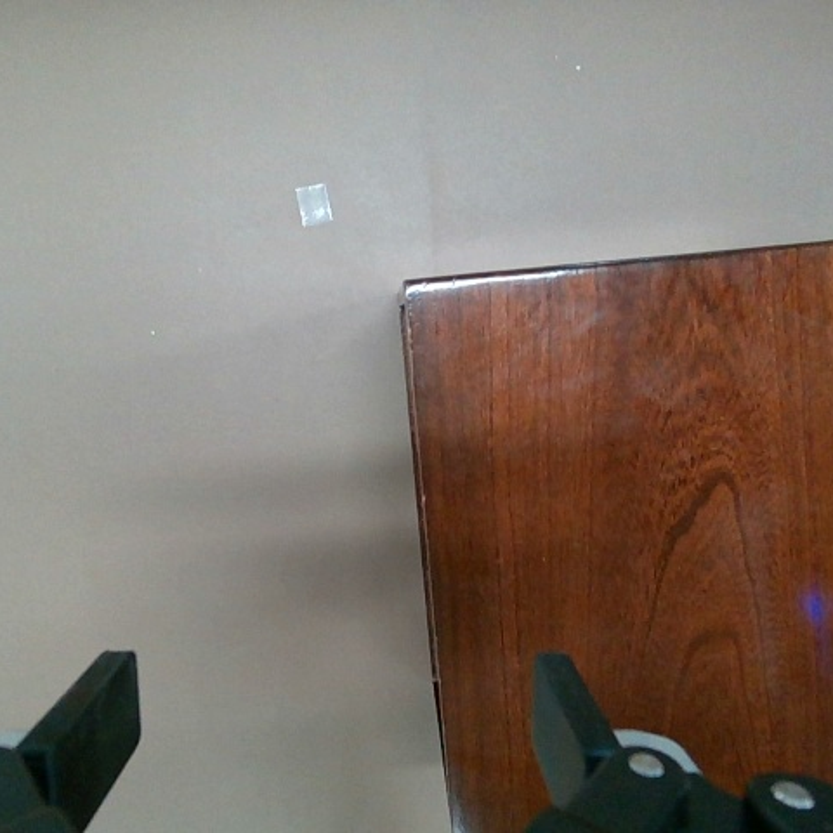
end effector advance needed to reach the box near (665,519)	18.8 centimeters
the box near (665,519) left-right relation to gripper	right
